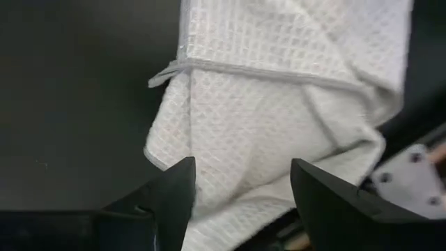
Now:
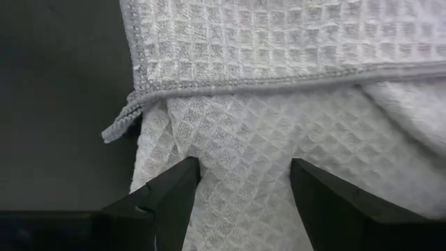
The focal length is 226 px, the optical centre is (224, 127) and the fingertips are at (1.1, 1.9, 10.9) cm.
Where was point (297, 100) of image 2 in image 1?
[265, 85]
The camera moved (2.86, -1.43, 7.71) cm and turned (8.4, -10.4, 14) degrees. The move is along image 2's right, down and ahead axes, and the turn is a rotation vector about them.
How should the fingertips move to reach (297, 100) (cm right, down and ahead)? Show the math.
Same point in image 1: (265, 85)
Lens distortion: small
With the camera's turn undone = (265, 85) rotated by (-8.4, 10.4, -14) degrees = (300, 103)
Shift in x = 300 − 297 = 3 px, too small to triangulate
Depth ≈ 10.5 cm
Right of the camera = (x − centre x) × depth / focal length = (297 − 224) × 10.5 / 226 = 3.4 cm
Down from the camera = (y − centre y) × depth / focal length = (100 − 127) × 10.5 / 226 = -1.3 cm
From the fingertips = (right, down, depth) − fingertips = (3.4, -1.3, 10.5) − (1.1, 1.9, 10.9) = (2.3, -3.2, -0.4) cm
Between the fingers? no
